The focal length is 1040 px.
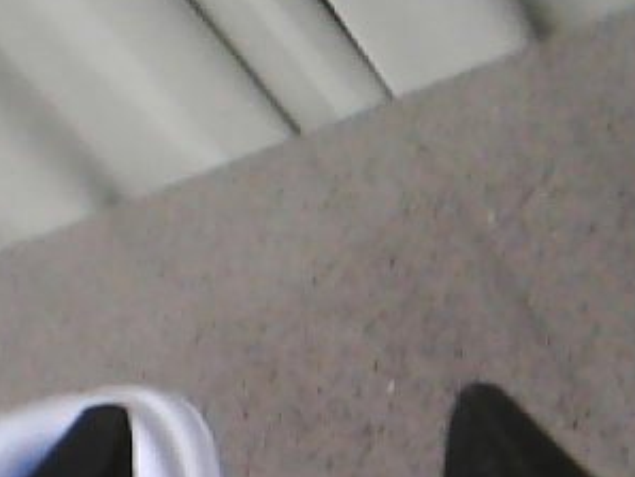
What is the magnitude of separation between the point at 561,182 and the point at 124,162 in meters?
0.362

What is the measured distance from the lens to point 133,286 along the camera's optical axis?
2.222 feet

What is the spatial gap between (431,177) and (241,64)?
183 mm

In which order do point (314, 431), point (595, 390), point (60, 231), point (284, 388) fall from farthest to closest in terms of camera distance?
point (60, 231)
point (284, 388)
point (314, 431)
point (595, 390)

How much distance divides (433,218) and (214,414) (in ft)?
0.494

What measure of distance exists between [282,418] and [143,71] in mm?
275

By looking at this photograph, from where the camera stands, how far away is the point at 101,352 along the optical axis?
642mm

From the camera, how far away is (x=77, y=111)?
0.729m

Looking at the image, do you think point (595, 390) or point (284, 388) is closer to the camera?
point (595, 390)

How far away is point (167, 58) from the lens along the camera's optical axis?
66.3cm

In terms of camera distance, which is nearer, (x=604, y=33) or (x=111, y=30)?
(x=604, y=33)

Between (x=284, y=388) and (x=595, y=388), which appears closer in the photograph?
(x=595, y=388)

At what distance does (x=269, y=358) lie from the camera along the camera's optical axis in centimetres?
53.9

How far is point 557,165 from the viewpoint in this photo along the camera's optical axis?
0.515 metres

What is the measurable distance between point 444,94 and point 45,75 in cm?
28.1

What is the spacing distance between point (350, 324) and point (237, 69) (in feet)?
0.770

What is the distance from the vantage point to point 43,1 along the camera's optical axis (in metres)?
0.646

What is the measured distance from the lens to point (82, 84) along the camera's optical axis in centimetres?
70.0

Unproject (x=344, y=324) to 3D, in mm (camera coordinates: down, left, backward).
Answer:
(43, -13, -523)

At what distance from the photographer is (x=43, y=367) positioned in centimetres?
67.0

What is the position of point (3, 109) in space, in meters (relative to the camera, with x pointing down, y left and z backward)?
(-0.091, 0.222, -0.729)

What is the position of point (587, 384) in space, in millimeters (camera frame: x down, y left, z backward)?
(57, -105, -414)

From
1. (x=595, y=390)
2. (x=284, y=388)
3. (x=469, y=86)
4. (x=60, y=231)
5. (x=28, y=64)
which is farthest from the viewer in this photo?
(x=60, y=231)
